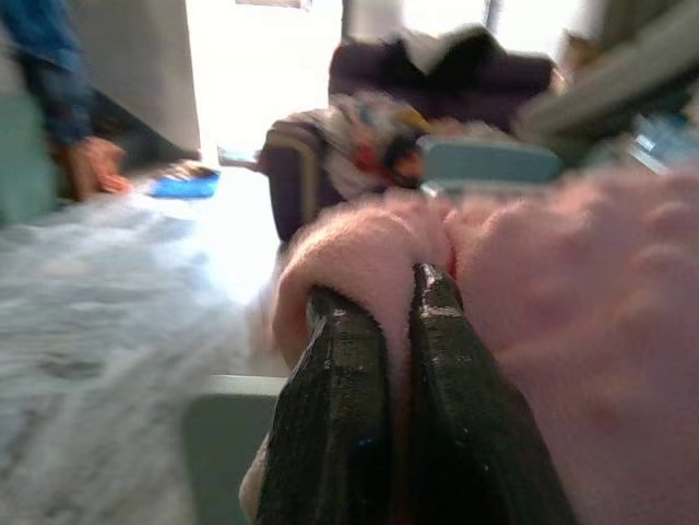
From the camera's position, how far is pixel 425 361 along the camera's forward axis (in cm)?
6.5

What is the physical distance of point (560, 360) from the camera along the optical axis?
3.38 inches

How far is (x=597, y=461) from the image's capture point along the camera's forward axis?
71mm

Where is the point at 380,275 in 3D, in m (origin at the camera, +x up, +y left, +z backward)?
(-0.003, -0.005, -0.082)

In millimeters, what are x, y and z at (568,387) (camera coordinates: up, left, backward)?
(-23, -39, -81)

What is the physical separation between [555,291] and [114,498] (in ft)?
3.533

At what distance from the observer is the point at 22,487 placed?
907 millimetres

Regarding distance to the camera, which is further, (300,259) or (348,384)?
(300,259)

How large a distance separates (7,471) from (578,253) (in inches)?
48.12

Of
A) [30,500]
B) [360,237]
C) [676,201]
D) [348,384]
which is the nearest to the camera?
[348,384]

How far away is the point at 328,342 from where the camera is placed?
0.067 meters

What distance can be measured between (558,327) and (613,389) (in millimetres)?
17

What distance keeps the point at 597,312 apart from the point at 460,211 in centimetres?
4.4

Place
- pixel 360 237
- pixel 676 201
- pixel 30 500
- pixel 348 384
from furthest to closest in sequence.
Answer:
1. pixel 30 500
2. pixel 676 201
3. pixel 360 237
4. pixel 348 384

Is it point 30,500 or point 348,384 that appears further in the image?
point 30,500

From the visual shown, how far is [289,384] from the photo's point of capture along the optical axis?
0.067 meters

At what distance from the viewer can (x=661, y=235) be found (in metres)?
0.105

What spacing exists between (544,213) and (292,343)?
71 millimetres

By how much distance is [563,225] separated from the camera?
0.110m

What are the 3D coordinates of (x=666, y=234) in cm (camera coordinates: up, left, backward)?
(0.6, -7.4, -10.5)

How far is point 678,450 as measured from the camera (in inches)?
2.74

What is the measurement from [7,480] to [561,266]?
1.206 metres
